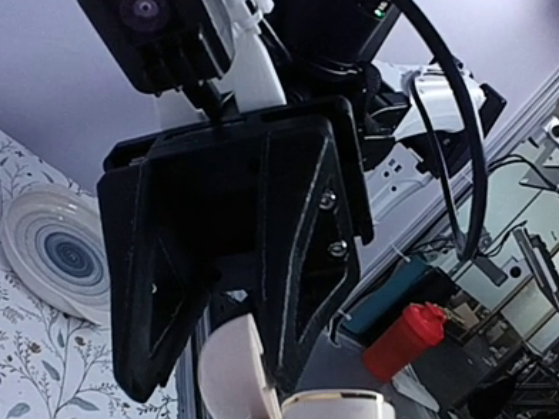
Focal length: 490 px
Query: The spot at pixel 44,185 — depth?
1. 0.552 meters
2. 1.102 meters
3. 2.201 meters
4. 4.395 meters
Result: 1
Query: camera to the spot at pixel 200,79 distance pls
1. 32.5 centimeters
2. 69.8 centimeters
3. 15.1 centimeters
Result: 3
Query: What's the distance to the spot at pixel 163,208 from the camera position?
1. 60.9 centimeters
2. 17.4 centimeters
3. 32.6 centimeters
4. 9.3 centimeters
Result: 2
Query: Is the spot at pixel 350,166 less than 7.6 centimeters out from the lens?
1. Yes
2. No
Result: 2
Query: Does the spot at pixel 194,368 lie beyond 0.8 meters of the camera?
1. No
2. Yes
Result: 1
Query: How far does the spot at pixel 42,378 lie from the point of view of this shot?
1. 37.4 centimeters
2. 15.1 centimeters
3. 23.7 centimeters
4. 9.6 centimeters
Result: 1
